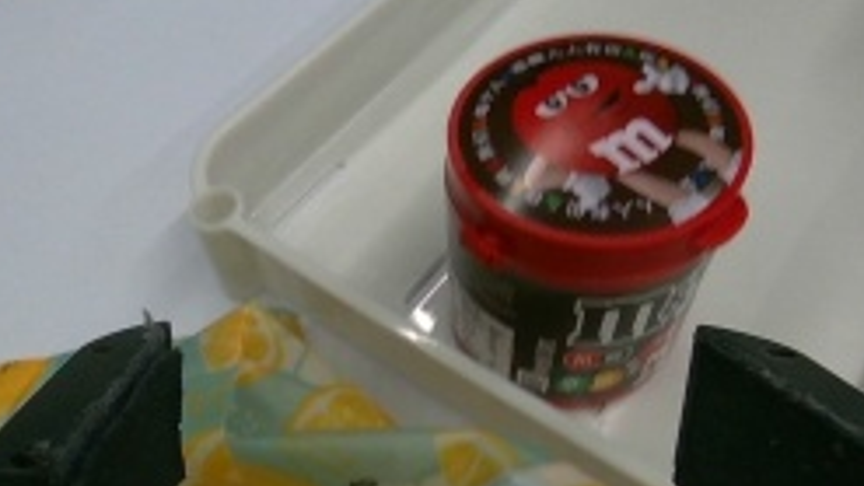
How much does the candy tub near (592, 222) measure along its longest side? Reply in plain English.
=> 9.4 cm end to end.
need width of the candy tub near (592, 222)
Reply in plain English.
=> Something like 5.8 cm.
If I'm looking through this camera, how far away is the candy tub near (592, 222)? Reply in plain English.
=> Roughly 15.0 cm from the viewpoint.
